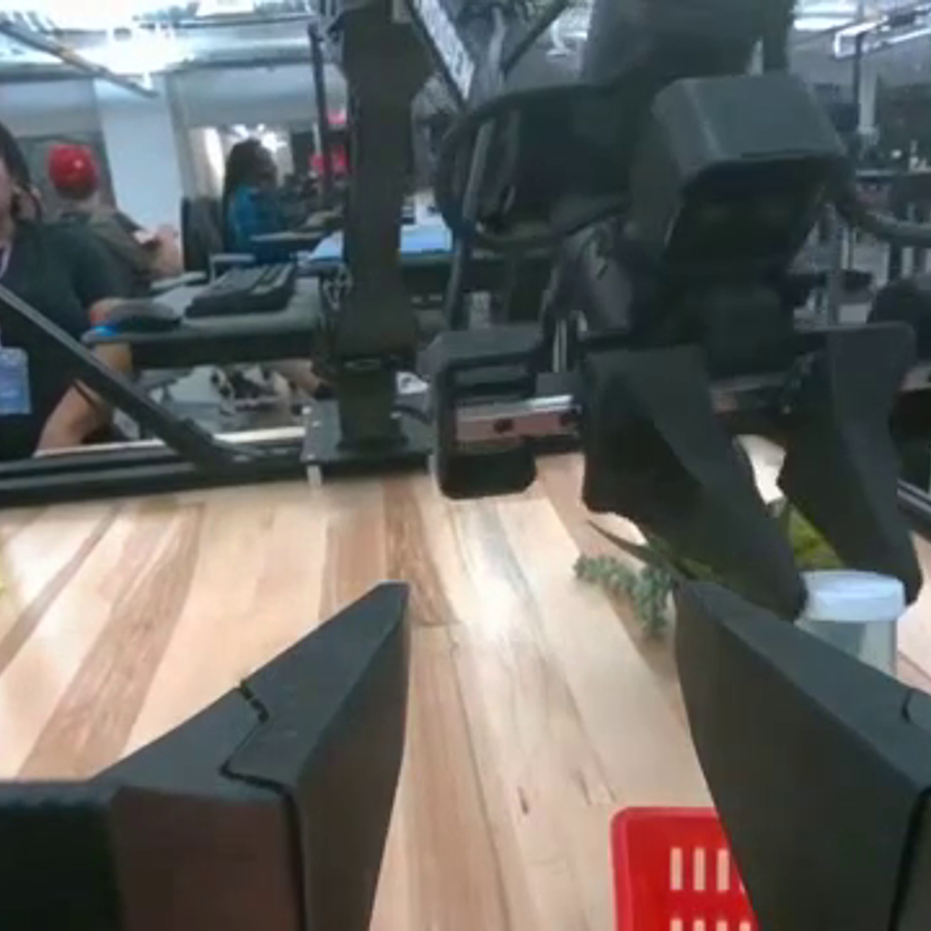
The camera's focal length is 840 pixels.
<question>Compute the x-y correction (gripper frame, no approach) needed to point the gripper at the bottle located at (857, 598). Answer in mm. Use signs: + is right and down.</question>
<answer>(83, 43)</answer>
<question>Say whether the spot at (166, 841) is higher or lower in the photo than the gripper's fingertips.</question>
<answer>lower</answer>
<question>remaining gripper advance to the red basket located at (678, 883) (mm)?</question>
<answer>104</answer>
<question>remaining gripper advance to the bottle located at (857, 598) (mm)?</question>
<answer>82</answer>
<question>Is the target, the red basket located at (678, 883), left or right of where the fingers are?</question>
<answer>right</answer>
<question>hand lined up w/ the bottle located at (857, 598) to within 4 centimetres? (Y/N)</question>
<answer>N</answer>
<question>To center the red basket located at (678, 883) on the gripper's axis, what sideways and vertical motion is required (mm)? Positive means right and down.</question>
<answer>(56, 156)</answer>
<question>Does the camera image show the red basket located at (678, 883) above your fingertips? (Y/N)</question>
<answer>N</answer>
